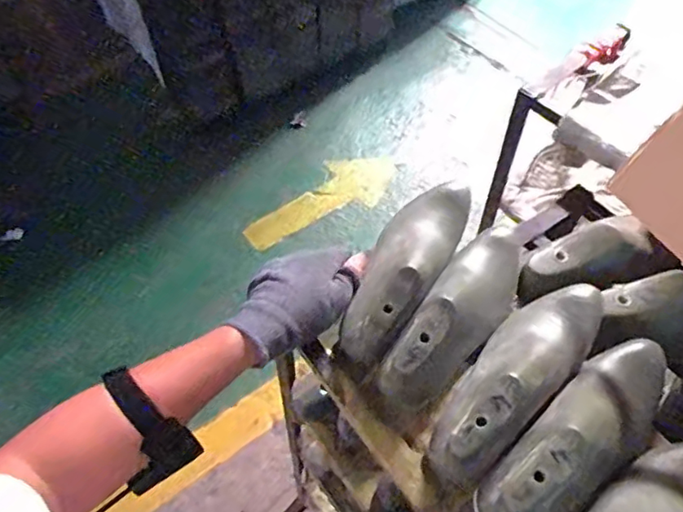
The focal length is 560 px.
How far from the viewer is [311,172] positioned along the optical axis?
2.083m

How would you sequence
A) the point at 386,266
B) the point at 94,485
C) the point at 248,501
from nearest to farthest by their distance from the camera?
1. the point at 94,485
2. the point at 386,266
3. the point at 248,501

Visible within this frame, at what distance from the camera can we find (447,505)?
489 mm

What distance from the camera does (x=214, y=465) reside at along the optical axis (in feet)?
5.030

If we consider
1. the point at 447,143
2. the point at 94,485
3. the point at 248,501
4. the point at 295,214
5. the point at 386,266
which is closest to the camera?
the point at 94,485

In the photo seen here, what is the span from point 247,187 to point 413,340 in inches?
64.28

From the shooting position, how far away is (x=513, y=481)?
430 mm

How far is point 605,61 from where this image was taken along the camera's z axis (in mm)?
825

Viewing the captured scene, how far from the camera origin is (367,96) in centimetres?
237.8

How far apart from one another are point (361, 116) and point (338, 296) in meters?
1.846

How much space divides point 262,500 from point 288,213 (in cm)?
95.1

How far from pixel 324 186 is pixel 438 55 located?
94.7cm

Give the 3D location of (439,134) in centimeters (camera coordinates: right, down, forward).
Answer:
(39.3, -48.8, 224.7)

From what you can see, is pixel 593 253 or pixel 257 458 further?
pixel 257 458

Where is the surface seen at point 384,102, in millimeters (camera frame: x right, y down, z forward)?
(180, -645, 2355)

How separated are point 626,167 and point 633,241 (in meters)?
0.110

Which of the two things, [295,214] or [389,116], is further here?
[389,116]

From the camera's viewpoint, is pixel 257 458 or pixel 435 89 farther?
pixel 435 89

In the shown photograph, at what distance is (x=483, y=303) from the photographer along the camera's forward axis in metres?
0.591

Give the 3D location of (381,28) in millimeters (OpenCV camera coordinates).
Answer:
(172, -970, 2397)

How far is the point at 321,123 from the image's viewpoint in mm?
2249

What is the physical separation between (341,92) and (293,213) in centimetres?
69.0

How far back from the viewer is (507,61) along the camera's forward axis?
2437mm
